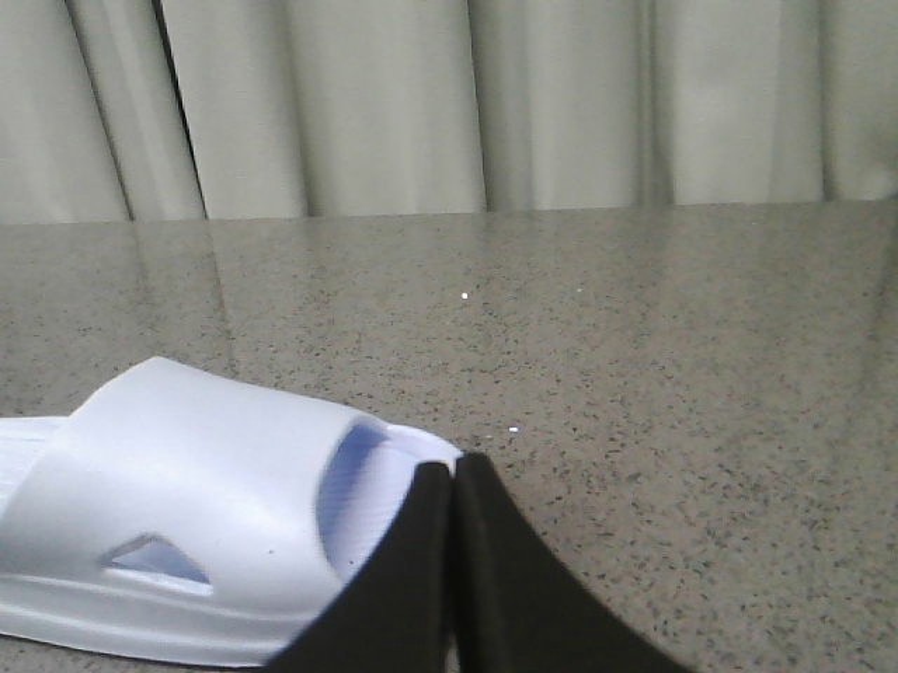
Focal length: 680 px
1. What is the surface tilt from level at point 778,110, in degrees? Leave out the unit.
89
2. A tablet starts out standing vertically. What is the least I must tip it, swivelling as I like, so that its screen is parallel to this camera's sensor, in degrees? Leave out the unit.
25
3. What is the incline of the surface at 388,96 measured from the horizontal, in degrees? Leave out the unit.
90
